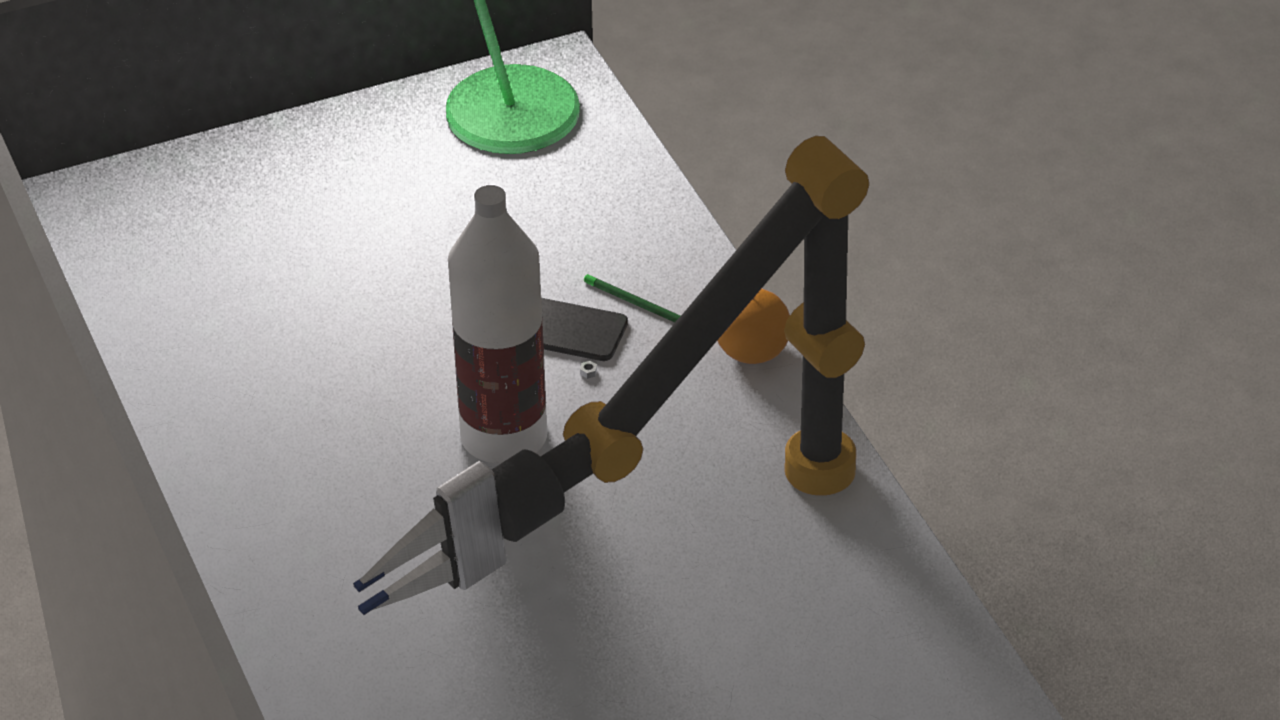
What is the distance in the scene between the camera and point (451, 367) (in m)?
3.29

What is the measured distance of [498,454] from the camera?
3180 millimetres

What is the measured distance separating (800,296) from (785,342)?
1537 mm

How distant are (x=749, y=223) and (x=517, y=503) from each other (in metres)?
2.04

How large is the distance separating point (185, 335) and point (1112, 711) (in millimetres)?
1467

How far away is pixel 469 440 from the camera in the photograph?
10.454 ft

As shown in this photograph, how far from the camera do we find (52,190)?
3.51 metres

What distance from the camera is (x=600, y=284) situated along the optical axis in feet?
11.07

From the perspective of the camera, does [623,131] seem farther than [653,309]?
Yes

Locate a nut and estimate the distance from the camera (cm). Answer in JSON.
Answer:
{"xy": [588, 369], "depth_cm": 328.8}

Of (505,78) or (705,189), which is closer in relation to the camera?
(505,78)

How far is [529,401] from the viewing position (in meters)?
3.15

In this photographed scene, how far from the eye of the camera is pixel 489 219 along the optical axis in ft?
9.88

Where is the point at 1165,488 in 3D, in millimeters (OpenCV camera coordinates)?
(738, 180, 4488)

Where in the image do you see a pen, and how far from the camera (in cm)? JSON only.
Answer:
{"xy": [631, 298], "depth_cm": 335.6}

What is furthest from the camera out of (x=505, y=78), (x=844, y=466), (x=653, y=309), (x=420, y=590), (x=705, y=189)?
(x=705, y=189)

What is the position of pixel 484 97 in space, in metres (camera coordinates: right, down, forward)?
(-0.175, -0.295, 3.597)

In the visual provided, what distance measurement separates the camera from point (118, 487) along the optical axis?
2.91 meters

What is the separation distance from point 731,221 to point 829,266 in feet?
6.47
